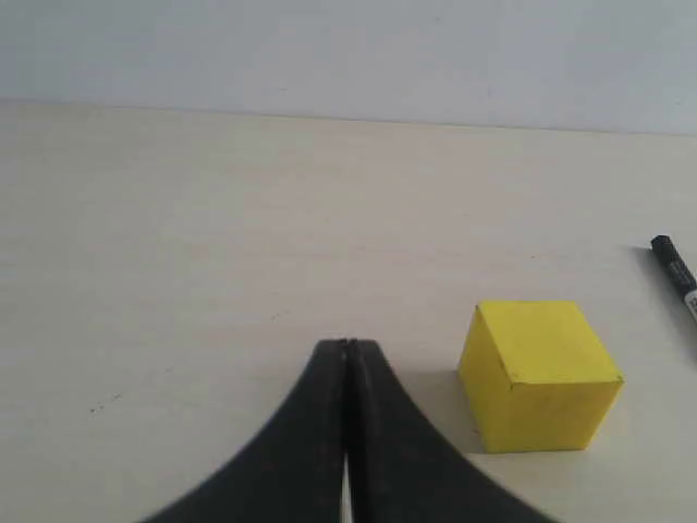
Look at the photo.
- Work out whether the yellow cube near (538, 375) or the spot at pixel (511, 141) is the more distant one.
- the spot at pixel (511, 141)
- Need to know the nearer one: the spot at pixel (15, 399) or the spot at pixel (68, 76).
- the spot at pixel (15, 399)
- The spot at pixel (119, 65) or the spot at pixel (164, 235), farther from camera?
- the spot at pixel (119, 65)
